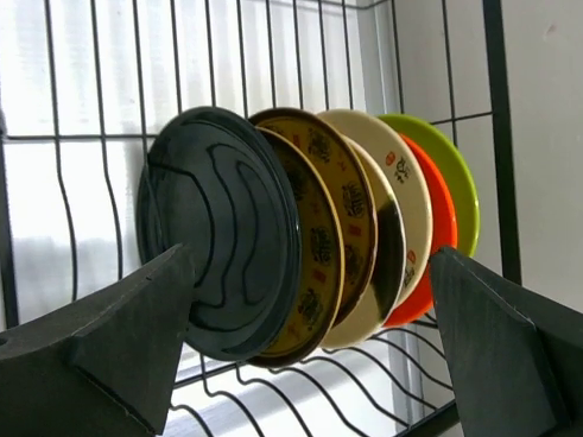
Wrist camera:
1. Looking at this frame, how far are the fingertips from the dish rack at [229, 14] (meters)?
roughly 0.281 m
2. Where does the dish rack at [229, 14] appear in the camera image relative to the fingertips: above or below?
above
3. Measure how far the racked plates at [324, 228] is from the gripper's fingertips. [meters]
roughly 0.119 m
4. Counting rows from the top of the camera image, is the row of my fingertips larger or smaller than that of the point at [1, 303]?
smaller
